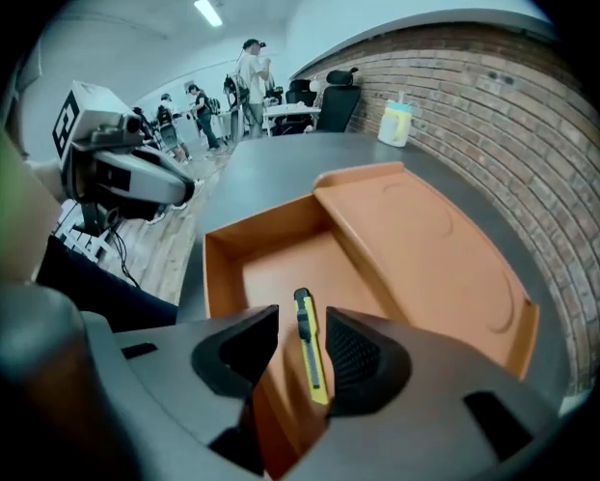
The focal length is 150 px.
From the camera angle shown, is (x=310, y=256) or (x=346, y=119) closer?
(x=310, y=256)

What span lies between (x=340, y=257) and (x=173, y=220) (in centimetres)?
193.6

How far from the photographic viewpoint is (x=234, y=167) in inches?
13.73

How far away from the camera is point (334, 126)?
3.423 feet

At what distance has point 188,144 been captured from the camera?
2.88 metres

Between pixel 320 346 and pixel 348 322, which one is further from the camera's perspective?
pixel 320 346

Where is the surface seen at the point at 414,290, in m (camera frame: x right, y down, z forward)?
(0.075, 0.033, 0.079)

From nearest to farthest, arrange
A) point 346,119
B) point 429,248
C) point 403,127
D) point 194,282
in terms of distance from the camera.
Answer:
point 429,248 < point 194,282 < point 403,127 < point 346,119

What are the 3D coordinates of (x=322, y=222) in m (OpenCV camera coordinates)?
(0.028, -0.022, 0.180)

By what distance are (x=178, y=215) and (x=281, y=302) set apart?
1914 millimetres

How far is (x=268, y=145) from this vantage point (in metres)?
0.45

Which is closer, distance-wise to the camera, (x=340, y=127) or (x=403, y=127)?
(x=403, y=127)

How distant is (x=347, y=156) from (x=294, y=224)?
1.060ft

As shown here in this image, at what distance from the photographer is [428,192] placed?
13.4 centimetres

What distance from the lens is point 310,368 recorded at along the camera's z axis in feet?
0.32

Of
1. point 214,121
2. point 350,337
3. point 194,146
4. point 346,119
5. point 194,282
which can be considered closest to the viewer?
point 350,337

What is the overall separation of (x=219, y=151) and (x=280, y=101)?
198.9 cm

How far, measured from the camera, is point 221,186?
291 mm

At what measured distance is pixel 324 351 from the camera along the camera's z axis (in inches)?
4.33

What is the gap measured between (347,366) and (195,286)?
0.18 metres

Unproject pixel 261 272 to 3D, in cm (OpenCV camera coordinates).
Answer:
(-4.3, 3.6, 15.8)

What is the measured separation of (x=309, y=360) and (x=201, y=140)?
4.73 m

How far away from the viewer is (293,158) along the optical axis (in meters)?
0.36
